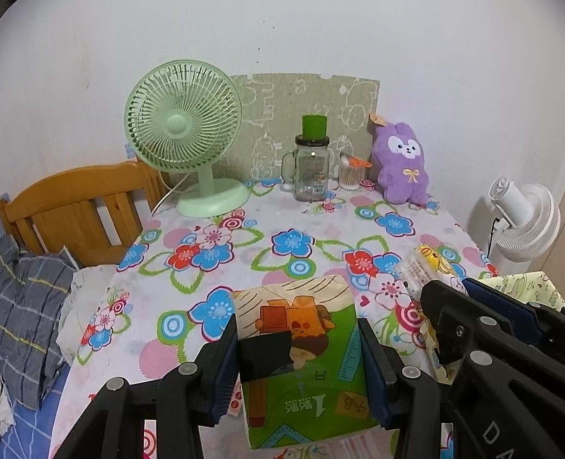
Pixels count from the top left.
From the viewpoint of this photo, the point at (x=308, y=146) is 0.50 m away.
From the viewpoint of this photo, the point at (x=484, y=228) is 0.78 m away.
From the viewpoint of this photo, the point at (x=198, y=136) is 0.40 m away.
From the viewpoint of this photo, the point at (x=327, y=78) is 0.54 m away.
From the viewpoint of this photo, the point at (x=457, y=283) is 0.10 m away.
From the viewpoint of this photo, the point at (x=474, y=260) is 0.38 m away.
